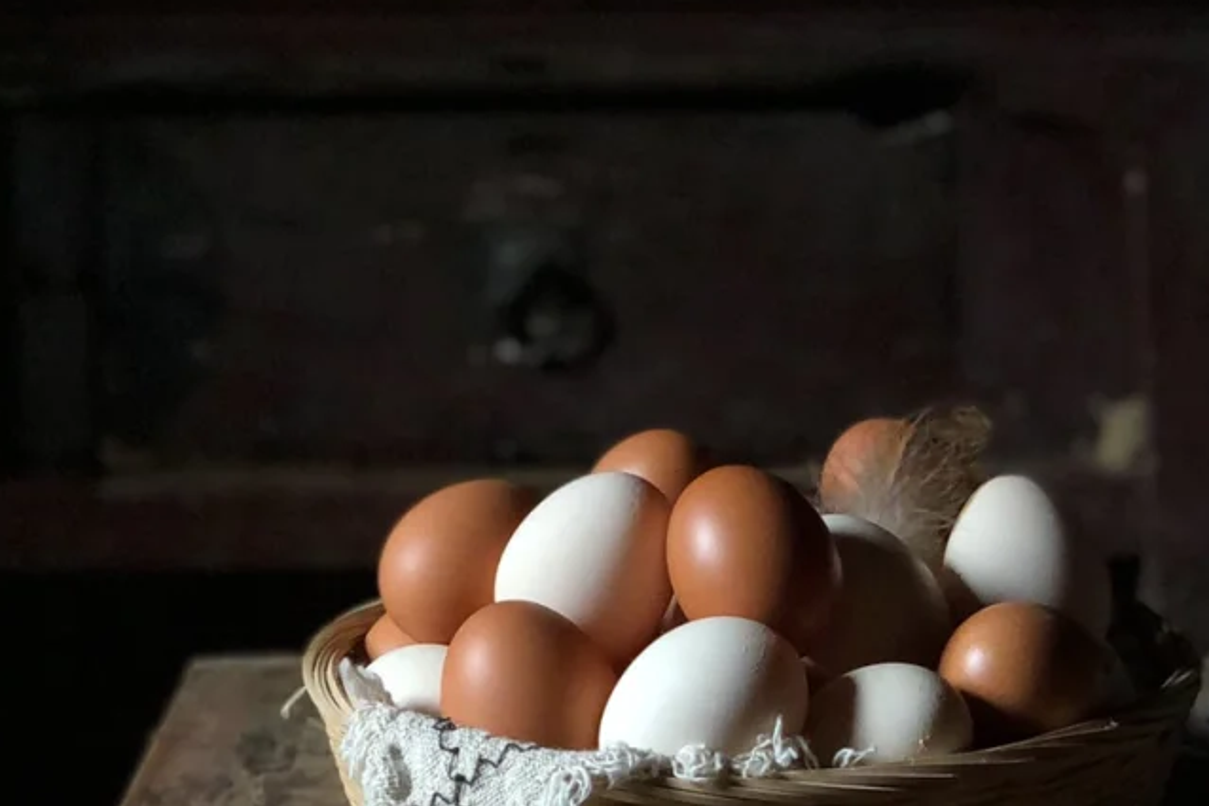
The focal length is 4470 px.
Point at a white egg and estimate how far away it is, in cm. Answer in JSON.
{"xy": [707, 689], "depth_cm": 118.6}
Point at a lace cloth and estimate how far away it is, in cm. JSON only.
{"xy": [482, 803], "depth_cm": 117.2}
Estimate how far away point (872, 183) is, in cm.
179.6
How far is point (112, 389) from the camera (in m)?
1.80
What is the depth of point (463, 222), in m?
1.80
